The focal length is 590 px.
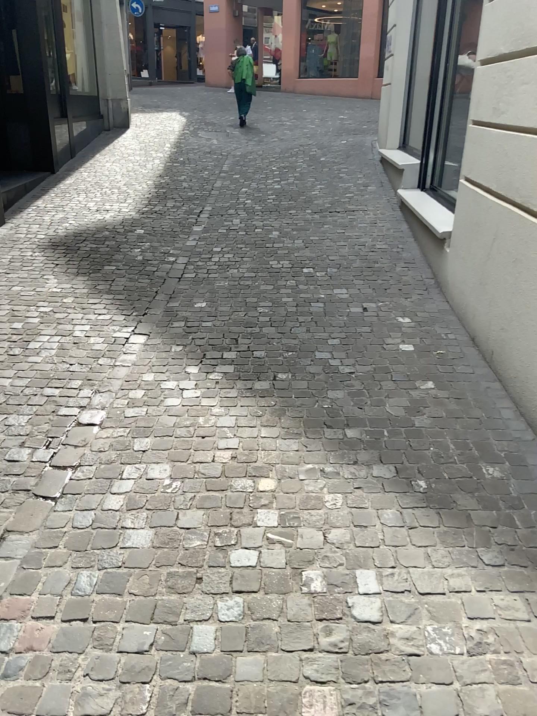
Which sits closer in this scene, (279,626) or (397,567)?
(279,626)

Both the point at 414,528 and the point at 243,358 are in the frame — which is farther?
the point at 243,358

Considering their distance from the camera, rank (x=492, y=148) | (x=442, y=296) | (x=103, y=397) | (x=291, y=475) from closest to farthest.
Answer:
1. (x=291, y=475)
2. (x=103, y=397)
3. (x=492, y=148)
4. (x=442, y=296)

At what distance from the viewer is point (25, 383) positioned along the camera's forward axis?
3242 mm

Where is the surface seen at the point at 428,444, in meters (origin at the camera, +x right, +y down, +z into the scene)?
(0.73, 0.43, 2.72)

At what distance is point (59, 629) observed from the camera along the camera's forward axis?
5.90 ft

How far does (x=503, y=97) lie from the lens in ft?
10.8

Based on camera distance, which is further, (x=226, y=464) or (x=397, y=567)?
(x=226, y=464)

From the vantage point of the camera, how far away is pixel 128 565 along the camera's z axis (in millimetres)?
2027

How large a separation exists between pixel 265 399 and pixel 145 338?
1131mm

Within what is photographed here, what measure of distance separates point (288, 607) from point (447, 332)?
252cm

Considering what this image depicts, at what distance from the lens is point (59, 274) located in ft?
16.3

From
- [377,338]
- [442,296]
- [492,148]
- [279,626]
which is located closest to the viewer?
[279,626]

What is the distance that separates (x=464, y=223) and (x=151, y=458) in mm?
2609

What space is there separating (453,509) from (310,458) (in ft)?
2.07

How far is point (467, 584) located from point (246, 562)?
2.40 feet

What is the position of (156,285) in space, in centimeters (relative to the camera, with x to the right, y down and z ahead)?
(-89, -52, 476)

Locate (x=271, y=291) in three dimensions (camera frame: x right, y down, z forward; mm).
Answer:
(31, -464, 4652)

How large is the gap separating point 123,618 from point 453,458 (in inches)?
60.0

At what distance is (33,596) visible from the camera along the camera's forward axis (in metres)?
1.91

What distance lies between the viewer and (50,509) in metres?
2.30

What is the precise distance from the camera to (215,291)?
4652 mm

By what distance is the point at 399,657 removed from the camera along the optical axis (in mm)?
1695
